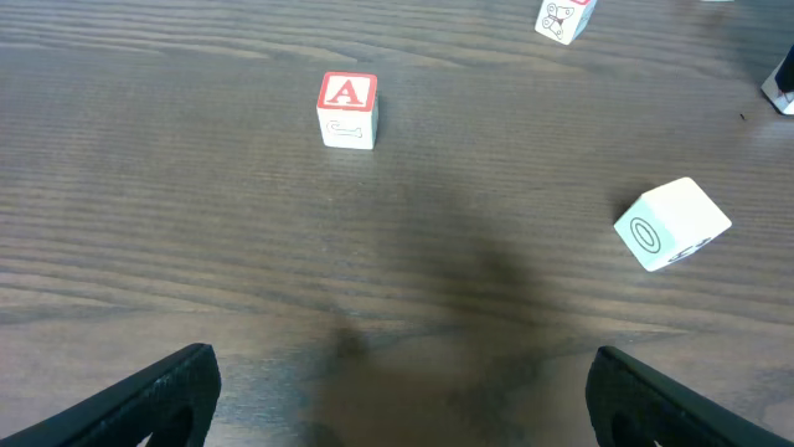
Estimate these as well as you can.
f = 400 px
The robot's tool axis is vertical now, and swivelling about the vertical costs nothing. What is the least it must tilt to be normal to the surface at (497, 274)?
0°

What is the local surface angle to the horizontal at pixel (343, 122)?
89°

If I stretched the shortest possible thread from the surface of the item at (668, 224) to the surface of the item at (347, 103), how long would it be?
13.5 centimeters

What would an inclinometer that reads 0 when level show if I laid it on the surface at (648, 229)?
89°

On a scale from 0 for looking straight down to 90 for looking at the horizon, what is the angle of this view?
30°

